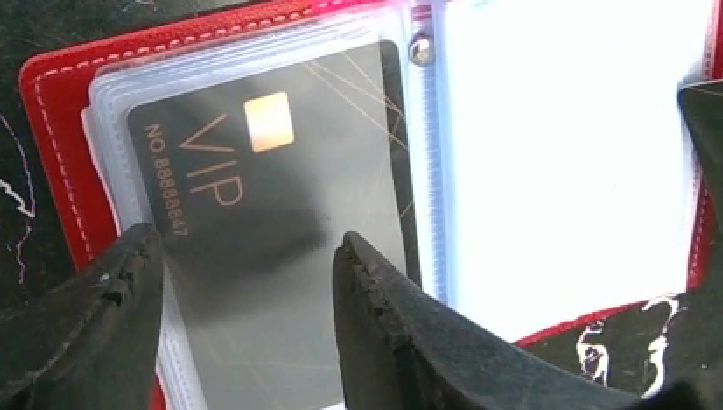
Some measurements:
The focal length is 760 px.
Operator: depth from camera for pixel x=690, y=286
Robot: 22.7 cm
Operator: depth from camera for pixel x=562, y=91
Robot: 16.9 cm
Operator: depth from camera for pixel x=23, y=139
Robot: 14.1 cm
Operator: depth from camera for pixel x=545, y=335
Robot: 21.3 cm
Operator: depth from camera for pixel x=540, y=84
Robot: 16.6 cm
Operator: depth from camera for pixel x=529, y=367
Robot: 8.6 cm
